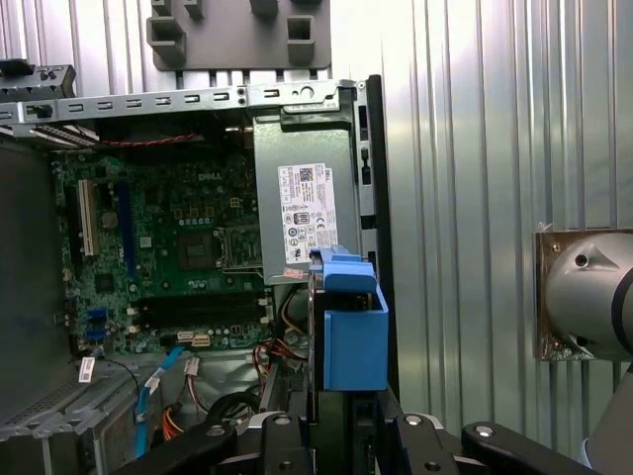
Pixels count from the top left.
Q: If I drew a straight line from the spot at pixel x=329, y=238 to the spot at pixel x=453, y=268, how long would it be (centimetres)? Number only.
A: 22.9
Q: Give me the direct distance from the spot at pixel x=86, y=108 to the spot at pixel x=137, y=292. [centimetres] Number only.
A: 22.9
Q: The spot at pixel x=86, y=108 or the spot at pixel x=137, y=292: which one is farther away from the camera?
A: spot at pixel x=137, y=292
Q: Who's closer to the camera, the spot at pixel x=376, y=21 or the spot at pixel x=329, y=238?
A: spot at pixel x=329, y=238
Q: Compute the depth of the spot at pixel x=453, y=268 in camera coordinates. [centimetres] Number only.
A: 47.5
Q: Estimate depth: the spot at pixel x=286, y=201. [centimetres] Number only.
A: 31.0
